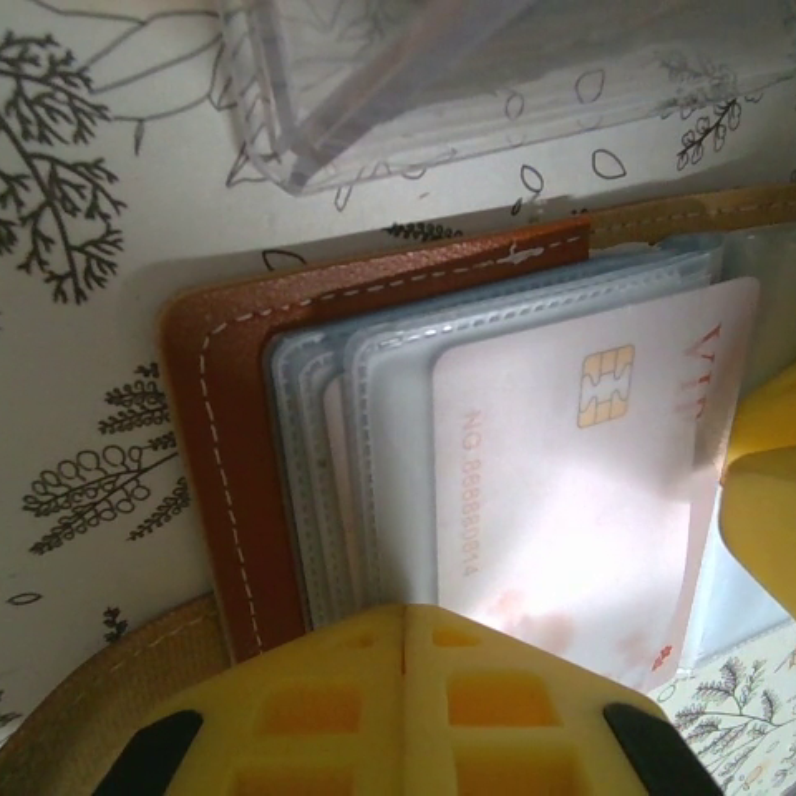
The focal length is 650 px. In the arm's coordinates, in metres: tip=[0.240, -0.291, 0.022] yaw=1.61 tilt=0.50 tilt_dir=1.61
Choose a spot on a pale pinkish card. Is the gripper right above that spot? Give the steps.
Pale pinkish card: pixel (566, 531)
Where the gripper would land: (370, 594)
Gap right in the image ≈ 0.025 m
Gap up in the image ≈ 0.012 m
Image right, in the arm's axes = (cos(yaw), sin(yaw)) = (cos(1.61), sin(1.61)) = (-0.039, 0.999)
Image up, in the arm's axes = (-sin(yaw), cos(yaw)) = (-0.999, -0.039)
Move = gap right × image right + gap up × image up = 0.025 × (-0.039, 0.999) + 0.012 × (-0.999, -0.039) = (-0.013, 0.025) m
Target = tip + move = (0.240, -0.291) + (-0.013, 0.025) = (0.227, -0.266) m
Distance to move = √((-0.013)² + 0.025²) = 0.028 m
Lined up (within 0.02 m)? 0.028 ≥ 0.02, so no
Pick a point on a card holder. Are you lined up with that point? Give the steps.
Card holder: pixel (226, 448)
Where the gripper would land: (370, 594)
Gap right in the image ≈ -0.020 m
Gap up in the image ≈ 0.035 m
Image right, in the arm's axes = (cos(yaw), sin(yaw)) = (cos(1.61), sin(1.61)) = (-0.039, 0.999)
Image up, in the arm's axes = (-sin(yaw), cos(yaw)) = (-0.999, -0.039)
Move = gap right × image right + gap up × image up = -0.020 × (-0.039, 0.999) + 0.035 × (-0.999, -0.039) = (-0.034, -0.021) m
Target = tip + move = (0.240, -0.291) + (-0.034, -0.021) = (0.206, -0.312) m
Distance to move = √((-0.034)² + (-0.021)²) = 0.040 m
Lined up (within 0.02 m)? 0.040 ≥ 0.02, so no
